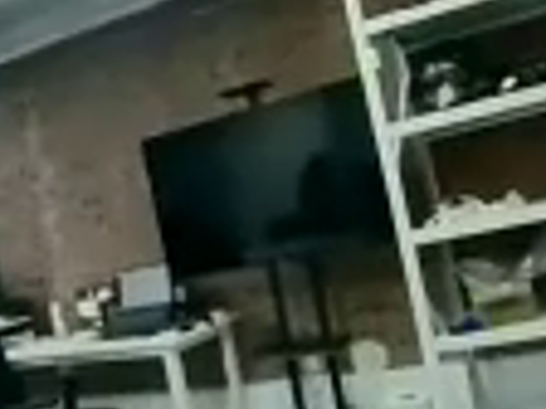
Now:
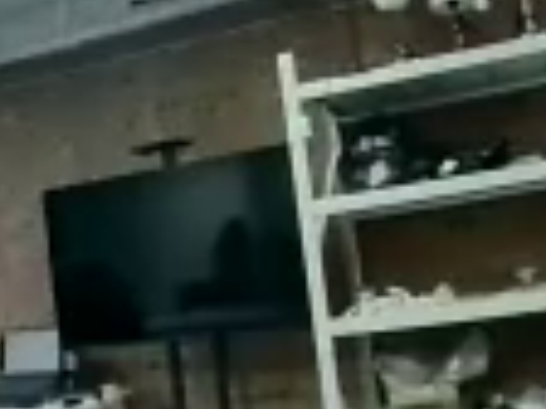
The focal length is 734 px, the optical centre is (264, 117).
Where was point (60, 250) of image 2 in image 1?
[162, 193]
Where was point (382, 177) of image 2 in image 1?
[449, 98]
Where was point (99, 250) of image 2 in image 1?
[197, 190]
